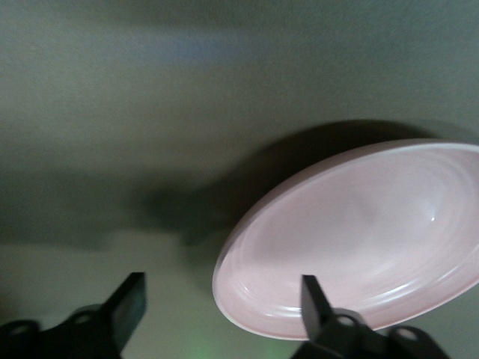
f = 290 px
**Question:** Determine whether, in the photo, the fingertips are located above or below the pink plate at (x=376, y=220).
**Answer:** Below.

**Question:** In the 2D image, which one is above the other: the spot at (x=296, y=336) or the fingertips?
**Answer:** The fingertips.

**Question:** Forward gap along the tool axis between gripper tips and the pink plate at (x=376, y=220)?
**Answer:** 2.9 cm.

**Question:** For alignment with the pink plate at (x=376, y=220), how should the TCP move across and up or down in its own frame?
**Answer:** Right 9.9 cm, then up 3.5 cm.

